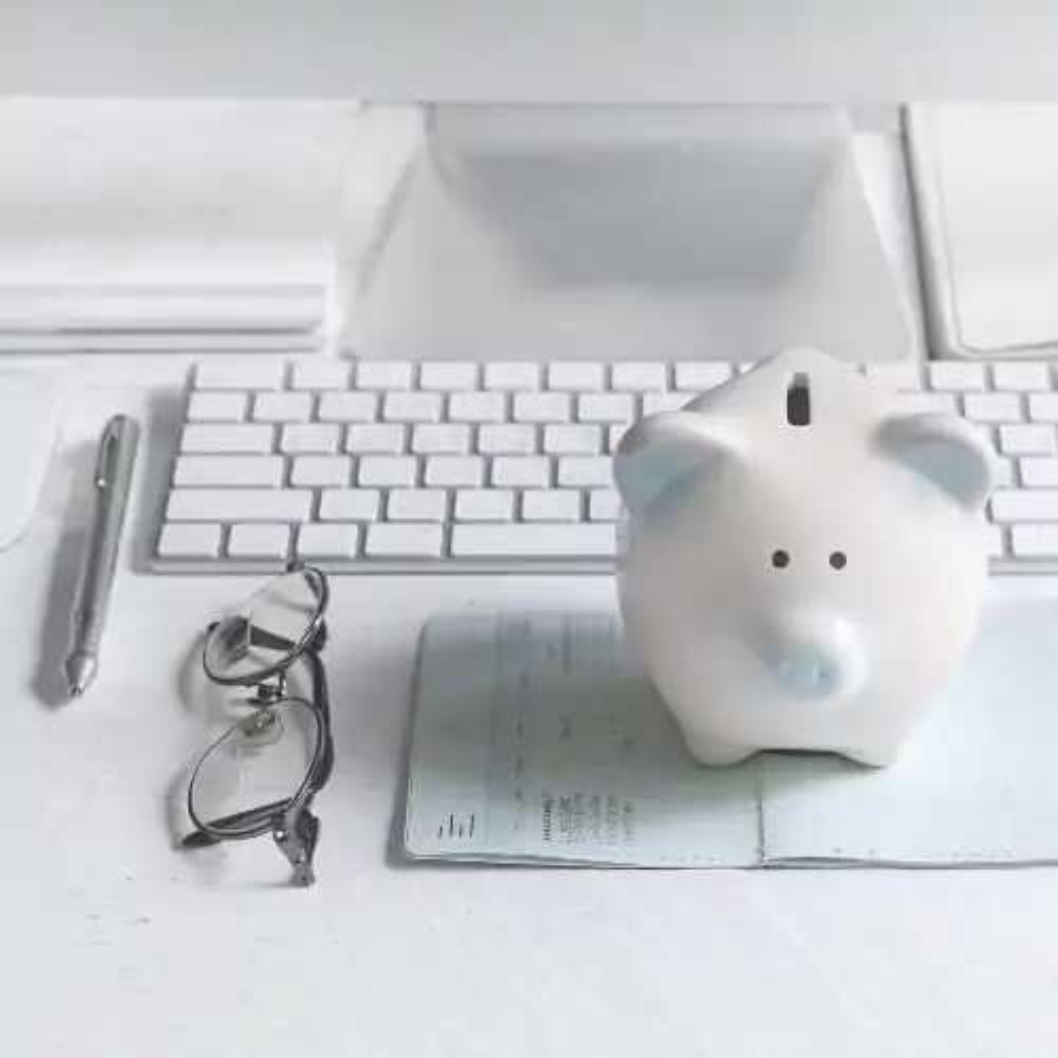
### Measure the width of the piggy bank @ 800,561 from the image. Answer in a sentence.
A grasp on the piggy bank @ 800,561 requires a jaw opening of about 92 millimetres.

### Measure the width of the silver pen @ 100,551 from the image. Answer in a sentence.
A grasp on the silver pen @ 100,551 requires a jaw opening of about 9 millimetres.

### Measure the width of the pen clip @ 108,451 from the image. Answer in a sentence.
A grasp on the pen clip @ 108,451 requires a jaw opening of about 4 millimetres.

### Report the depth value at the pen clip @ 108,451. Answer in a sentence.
The range from the camera to the pen clip @ 108,451 is 684 millimetres.

